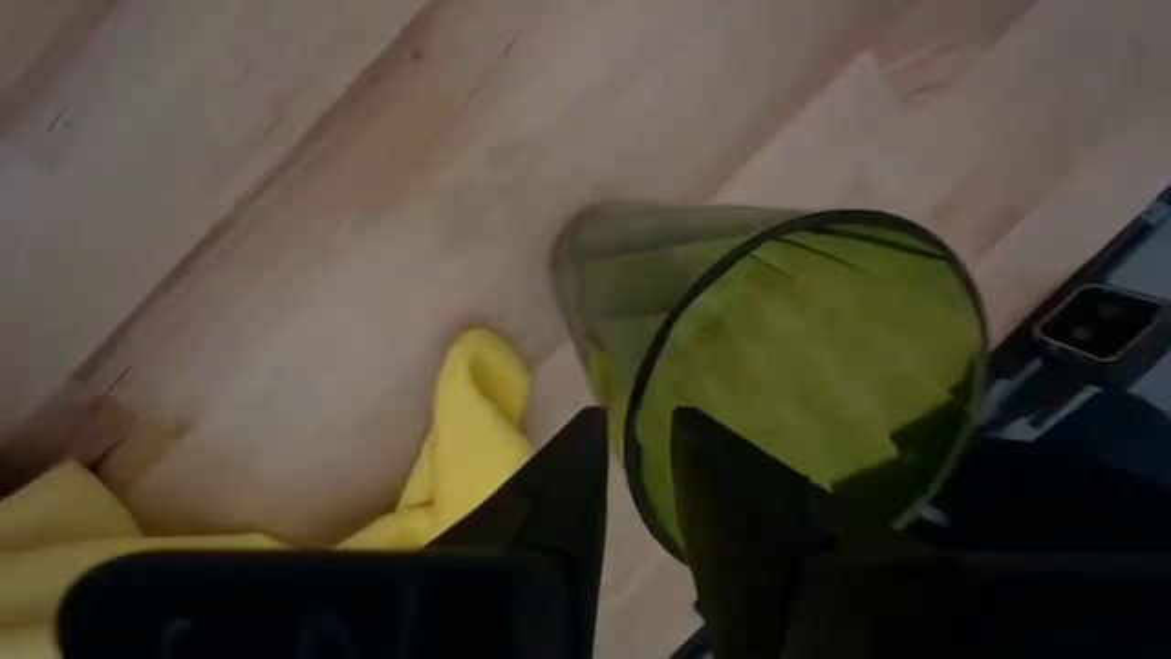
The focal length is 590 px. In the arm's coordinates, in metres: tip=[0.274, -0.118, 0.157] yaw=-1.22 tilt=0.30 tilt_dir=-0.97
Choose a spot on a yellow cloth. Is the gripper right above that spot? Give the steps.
Yellow cloth: pixel (460, 440)
Spot straight below the gripper: (503, 280)
Gap right in the picture ~ -0.027 m
Gap up in the picture ~ -0.064 m
Picture right, in the arm's axes = (cos(yaw), sin(yaw)) = (cos(-1.22), sin(-1.22)) = (0.344, -0.939)
Picture up, in the arm's axes = (-sin(yaw), cos(yaw)) = (0.939, 0.344)
Move = gap right * picture right + gap up * picture up = -0.027 * (0.344, -0.939) + (-0.064) * (0.939, 0.344) = (-0.069, 0.003) m
Target = tip + move = (0.274, -0.118) + (-0.069, 0.003) = (0.205, -0.115) m
Length of the move = sqrt((-0.069)**2 + 0.003**2) = 0.069 m
Lined up (within 0.02 m)? 0.069 >= 0.02, so no
